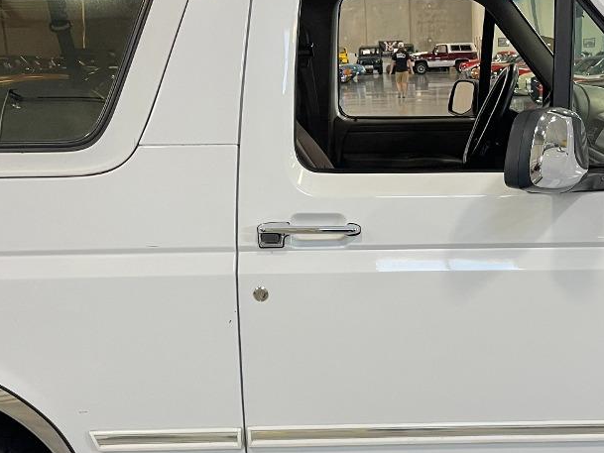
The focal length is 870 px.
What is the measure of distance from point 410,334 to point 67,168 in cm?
89

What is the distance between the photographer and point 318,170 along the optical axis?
2106mm

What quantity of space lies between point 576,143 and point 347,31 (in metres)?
1.83

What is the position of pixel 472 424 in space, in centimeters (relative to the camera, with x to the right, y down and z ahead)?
(42, 49, 210)

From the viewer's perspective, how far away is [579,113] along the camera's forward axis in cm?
218

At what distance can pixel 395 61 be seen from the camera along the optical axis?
717cm

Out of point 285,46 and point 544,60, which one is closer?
point 285,46

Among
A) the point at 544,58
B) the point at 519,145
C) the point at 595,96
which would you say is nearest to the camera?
the point at 519,145

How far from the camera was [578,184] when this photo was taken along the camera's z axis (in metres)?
1.95

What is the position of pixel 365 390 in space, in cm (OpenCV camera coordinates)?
(15, 40, 209)

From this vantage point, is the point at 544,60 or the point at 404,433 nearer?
the point at 404,433

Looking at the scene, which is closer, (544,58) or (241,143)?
(241,143)

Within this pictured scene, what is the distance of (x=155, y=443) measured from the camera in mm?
2181

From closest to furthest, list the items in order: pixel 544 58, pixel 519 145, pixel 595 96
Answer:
1. pixel 519 145
2. pixel 595 96
3. pixel 544 58

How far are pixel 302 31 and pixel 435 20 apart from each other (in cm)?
76

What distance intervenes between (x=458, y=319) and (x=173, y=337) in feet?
2.23

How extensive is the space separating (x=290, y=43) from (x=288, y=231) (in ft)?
1.52

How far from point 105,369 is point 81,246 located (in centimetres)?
30

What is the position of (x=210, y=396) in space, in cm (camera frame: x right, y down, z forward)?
(-22, 41, 213)

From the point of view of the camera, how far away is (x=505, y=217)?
201 cm

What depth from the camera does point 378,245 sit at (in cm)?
203

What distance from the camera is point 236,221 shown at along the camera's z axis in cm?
207

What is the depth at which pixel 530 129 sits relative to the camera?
1.82 meters
